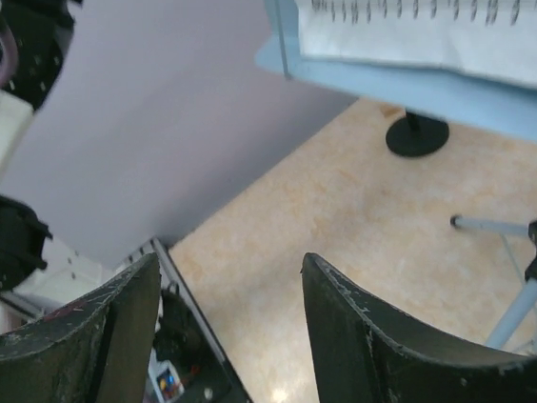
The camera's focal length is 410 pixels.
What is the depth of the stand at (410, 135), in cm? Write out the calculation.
Physical size ≈ 10.6 cm
Endpoints: (389, 129), (442, 145)
Size in the image = √((442 − 389)² + (145 − 129)²) = 55 px
Distance from the camera = focal length × physical size ÷ size in the image = 410 × 10.6 ÷ 55 = 79.0 cm
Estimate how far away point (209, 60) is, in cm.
77.5
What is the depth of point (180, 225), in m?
0.944
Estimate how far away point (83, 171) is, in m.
0.769
